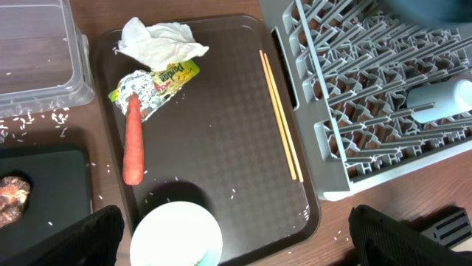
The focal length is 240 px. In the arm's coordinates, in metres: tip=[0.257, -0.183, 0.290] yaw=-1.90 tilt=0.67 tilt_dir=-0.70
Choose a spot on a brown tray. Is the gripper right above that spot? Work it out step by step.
Brown tray: pixel (214, 147)
Going straight down, the gripper lands at: (185, 182)
Offset right in the image ~ 0.044 m
Offset up in the image ~ 0.057 m
Image right, in the arm's axes = (cos(yaw), sin(yaw)) = (cos(-1.90), sin(-1.90)) = (-0.323, -0.946)
Image up, in the arm's axes = (-sin(yaw), cos(yaw)) = (0.946, -0.323)
Move = offset right * image right + offset up * image up = 0.044 * (-0.323, -0.946) + 0.057 * (0.946, -0.323) = (0.040, -0.060) m
Target = tip + move = (0.257, -0.183) + (0.040, -0.060) = (0.297, -0.243) m
Length of the move = sqrt(0.040**2 + (-0.060)**2) = 0.072 m
Lined up (within 0.02 m)? 0.072 >= 0.02, so no
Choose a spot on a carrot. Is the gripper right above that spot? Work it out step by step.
Carrot: pixel (133, 159)
Going straight down, the gripper lands at: (185, 182)
Offset right in the image ~ -0.075 m
Offset up in the image ~ 0.033 m
Image right, in the arm's axes = (cos(yaw), sin(yaw)) = (cos(-1.90), sin(-1.90)) = (-0.323, -0.946)
Image up, in the arm's axes = (-sin(yaw), cos(yaw)) = (0.946, -0.323)
Move = offset right * image right + offset up * image up = -0.075 * (-0.323, -0.946) + 0.033 * (0.946, -0.323) = (0.055, 0.060) m
Target = tip + move = (0.257, -0.183) + (0.055, 0.060) = (0.312, -0.123) m
Length of the move = sqrt(0.055**2 + 0.060**2) = 0.081 m
Lined up (within 0.02 m)? 0.081 >= 0.02, so no
